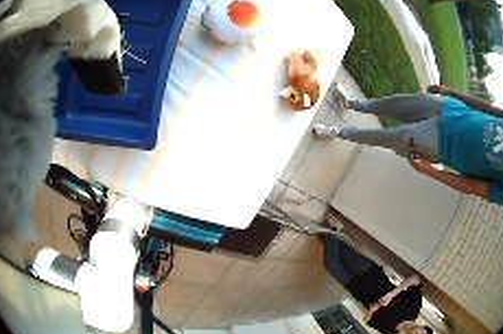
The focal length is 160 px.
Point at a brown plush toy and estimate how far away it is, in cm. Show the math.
Pixel: (302, 88)
Edges: (287, 79), (316, 79)
Apparent size = 316 − 287 = 29 px
Physical size ≈ 6.1 cm
Depth = focal length × physical size ÷ apparent size = 160 × 6.1 ÷ 29 = 33.7 cm
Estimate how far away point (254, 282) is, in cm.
162.2
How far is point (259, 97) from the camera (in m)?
0.355
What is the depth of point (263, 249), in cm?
89.3
